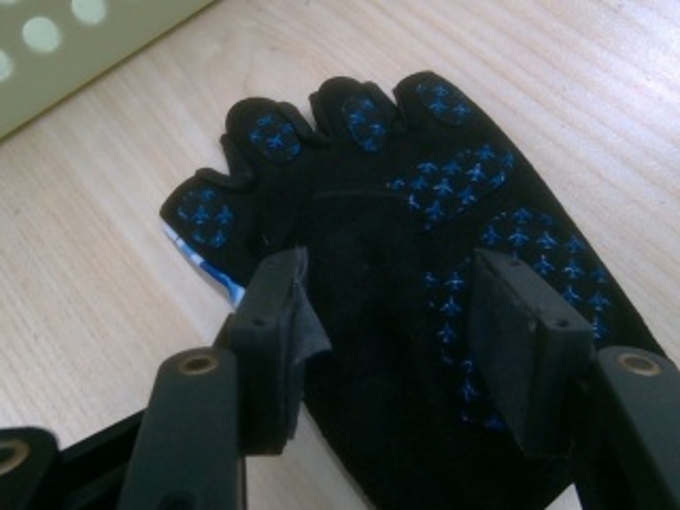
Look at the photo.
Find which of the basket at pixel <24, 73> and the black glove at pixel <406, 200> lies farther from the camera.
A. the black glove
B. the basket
B. the basket

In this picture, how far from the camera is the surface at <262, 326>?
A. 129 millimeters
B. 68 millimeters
B. 68 millimeters

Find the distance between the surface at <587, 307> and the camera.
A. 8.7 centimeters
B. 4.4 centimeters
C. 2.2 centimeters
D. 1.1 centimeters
A. 8.7 centimeters

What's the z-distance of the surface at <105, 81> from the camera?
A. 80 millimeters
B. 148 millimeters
B. 148 millimeters

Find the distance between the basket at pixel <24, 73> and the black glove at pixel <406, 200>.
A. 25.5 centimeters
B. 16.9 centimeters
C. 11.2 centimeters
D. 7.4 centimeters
C. 11.2 centimeters

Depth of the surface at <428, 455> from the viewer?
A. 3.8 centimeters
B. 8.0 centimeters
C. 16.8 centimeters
B. 8.0 centimeters

